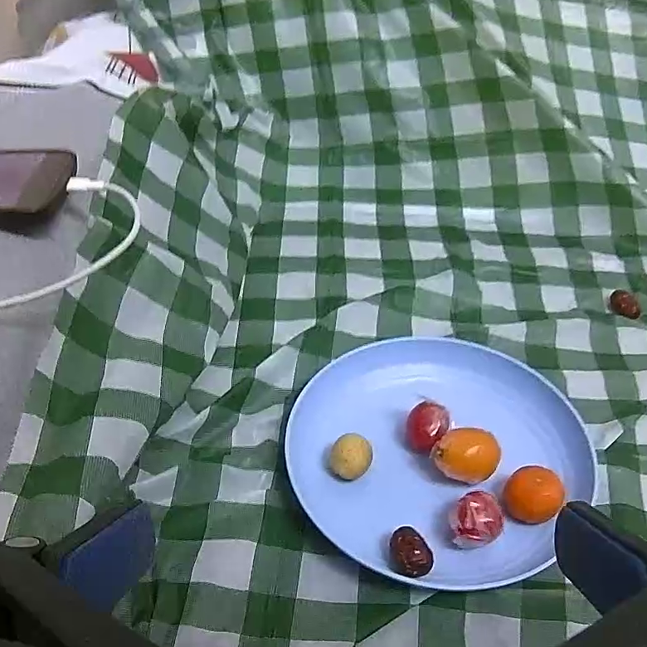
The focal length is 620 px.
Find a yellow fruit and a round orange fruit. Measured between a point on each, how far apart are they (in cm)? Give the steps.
Yellow fruit: pixel (352, 452), depth ≈ 36.7 cm
Round orange fruit: pixel (532, 497), depth ≈ 35.1 cm
Gap in the image plane ≈ 11.0 cm
Depth gap = 36.7 − 35.1 = 1.6 cm
Straight-line distance = √(gap in the image plane² + depth gap²) = √(11.0² + 1.6²) = 11.1 cm
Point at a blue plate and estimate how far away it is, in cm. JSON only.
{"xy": [366, 391], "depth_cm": 42.3}
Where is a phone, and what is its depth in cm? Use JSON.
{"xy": [6, 190], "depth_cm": 30.4}
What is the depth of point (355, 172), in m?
0.64
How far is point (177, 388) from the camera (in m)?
0.34
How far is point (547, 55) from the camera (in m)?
0.60
